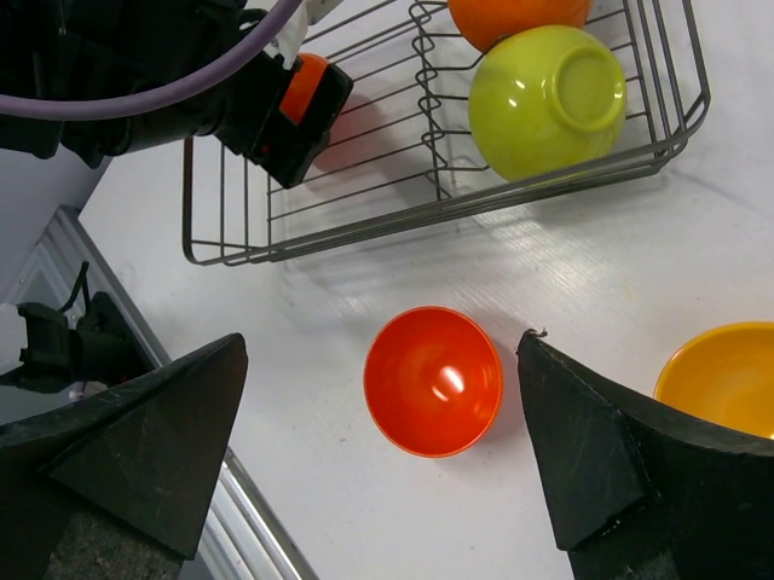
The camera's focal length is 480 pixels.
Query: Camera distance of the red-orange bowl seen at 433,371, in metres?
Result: 0.395
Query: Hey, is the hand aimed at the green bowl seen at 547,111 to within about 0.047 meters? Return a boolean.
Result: False
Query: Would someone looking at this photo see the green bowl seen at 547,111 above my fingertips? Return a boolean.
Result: True
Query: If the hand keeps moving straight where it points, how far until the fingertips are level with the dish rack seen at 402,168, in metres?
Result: 0.301
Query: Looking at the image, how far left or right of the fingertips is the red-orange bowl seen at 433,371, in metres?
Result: right by 0.035
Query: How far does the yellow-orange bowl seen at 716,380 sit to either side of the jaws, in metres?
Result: right by 0.208
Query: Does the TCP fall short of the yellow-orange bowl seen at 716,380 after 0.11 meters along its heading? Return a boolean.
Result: False
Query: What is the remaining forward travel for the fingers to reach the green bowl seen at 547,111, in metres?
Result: 0.185
